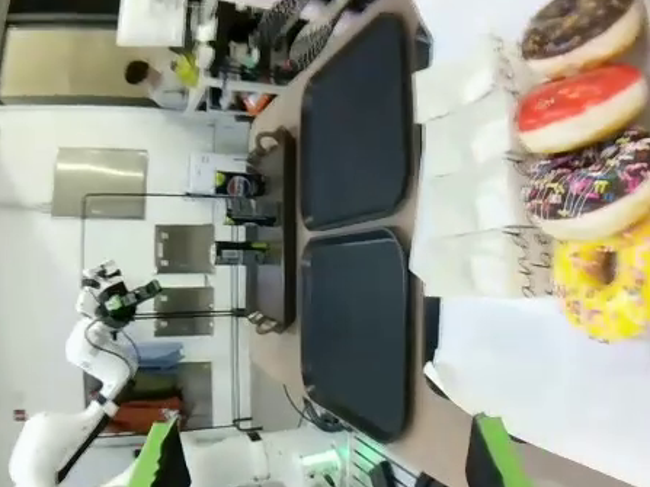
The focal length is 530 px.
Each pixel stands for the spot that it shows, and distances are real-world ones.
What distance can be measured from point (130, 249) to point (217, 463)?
336.1 centimetres

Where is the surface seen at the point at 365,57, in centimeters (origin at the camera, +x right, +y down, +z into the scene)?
(5.6, -25.4, 68.8)

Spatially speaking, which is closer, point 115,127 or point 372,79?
point 372,79

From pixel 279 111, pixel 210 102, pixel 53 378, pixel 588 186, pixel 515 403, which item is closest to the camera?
pixel 588 186

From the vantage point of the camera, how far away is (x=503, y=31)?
1.392ft

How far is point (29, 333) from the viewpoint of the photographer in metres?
3.736

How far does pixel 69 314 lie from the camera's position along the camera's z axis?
385.3 centimetres

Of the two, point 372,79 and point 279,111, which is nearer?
point 372,79

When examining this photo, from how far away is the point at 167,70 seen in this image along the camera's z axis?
3213 mm

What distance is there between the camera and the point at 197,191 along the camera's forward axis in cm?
420.5

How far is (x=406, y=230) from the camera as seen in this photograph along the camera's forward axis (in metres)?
0.603

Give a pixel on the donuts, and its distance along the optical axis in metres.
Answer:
(592, 185), 0.281 metres

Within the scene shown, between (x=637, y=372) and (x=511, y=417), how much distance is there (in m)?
0.116

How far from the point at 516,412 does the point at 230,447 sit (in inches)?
31.07

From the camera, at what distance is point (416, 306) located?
1.886ft

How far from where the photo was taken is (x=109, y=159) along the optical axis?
13.033ft

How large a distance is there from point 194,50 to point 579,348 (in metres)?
2.940

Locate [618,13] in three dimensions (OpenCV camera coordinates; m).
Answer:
(0.177, -0.141, 0.263)
